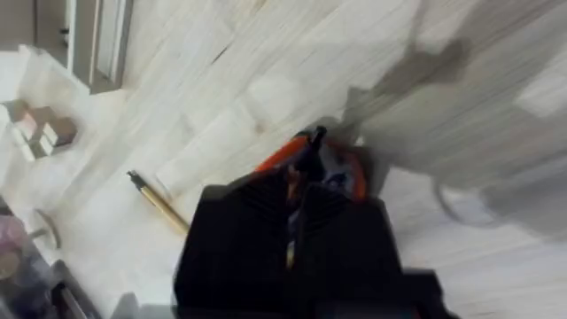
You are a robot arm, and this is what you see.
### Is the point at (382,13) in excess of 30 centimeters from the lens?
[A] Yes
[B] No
[B]

